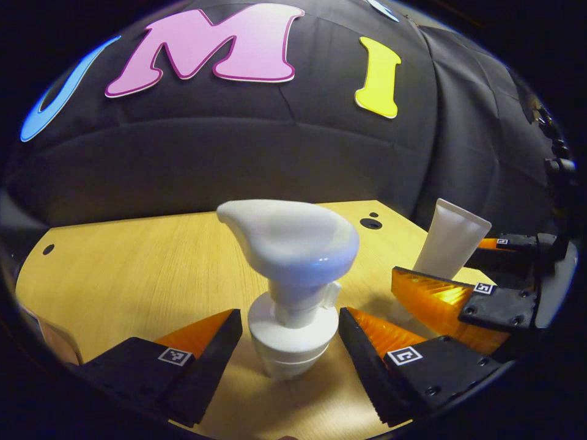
**Question:** Does the camera see point (191,256) at a greater distance than point (195,337)? Return a boolean.
**Answer:** true

**Question:** Does the camera see point (349,170) at a greater distance than point (352,118)? Return a boolean.
**Answer:** true

**Question:** Does the camera see point (254,162) at a greater distance than point (394,345)? Return a boolean.
**Answer:** true

**Question:** What's the 3D distance point (254,162) to point (349,170)?
**Answer:** ~0.240 m

**Question:** Depth reading at point (327,182)?
**Answer:** ~0.483 m

**Question:** Estimate the true distance between point (352,118) and point (195,337).
**Answer:** ~0.487 m

**Question:** Measure how far point (327,182) and point (191,256) are from each other.
**Answer:** ~0.364 m

